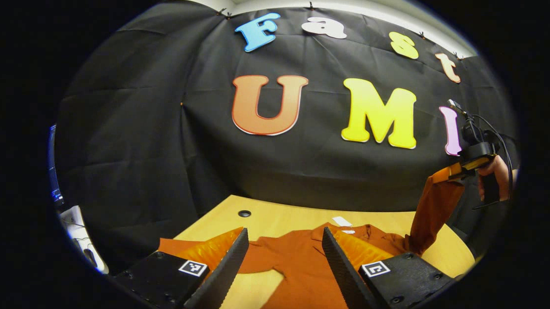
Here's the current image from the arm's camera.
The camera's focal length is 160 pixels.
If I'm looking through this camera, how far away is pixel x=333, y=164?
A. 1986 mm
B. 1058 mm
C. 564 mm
C
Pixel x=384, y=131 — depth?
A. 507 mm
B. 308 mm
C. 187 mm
A
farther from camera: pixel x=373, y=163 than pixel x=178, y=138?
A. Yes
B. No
B
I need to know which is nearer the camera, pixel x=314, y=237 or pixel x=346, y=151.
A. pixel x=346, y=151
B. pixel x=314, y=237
B
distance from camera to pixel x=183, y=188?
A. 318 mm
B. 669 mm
B
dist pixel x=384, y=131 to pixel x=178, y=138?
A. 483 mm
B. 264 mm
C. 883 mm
C
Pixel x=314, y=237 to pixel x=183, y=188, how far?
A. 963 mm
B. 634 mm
B
